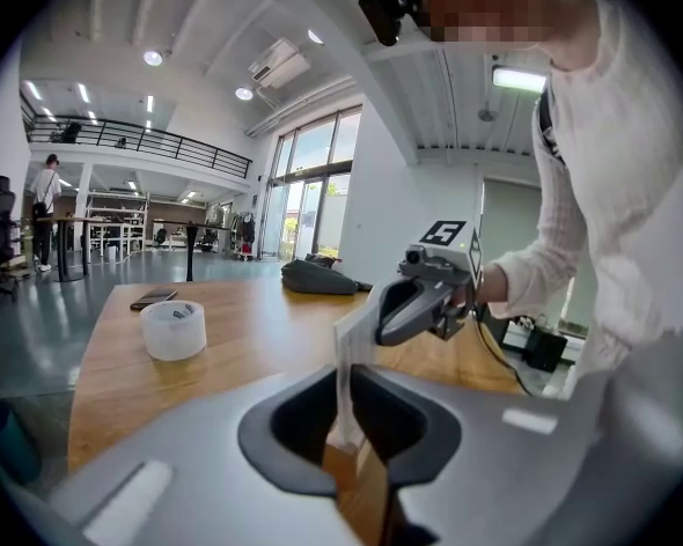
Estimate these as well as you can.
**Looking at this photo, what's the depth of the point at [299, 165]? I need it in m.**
It's about 4.38 m away.

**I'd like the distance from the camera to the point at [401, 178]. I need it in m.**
Roughly 2.67 m.

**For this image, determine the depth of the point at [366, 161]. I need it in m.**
Approximately 3.00 m.

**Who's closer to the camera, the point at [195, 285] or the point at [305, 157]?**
It looks like the point at [195, 285] is nearer.

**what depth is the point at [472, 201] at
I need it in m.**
The depth is 2.10 m.

